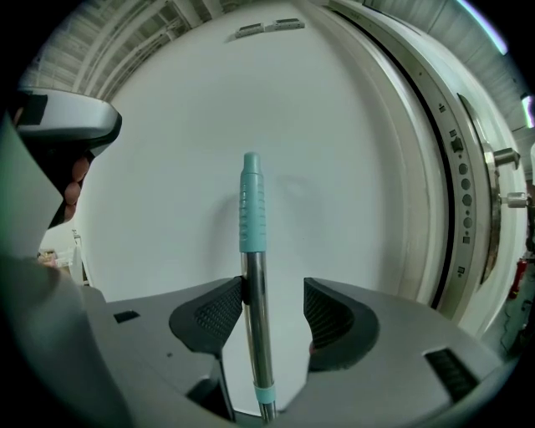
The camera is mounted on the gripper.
Q1. Would the teal grip seen at <252, 179> go between two walls 1 centimeter apart? Reply YES or NO.
A1. NO

Q2. depth of the teal grip seen at <252, 179>
Give it in centimeters.
A2. 10.4

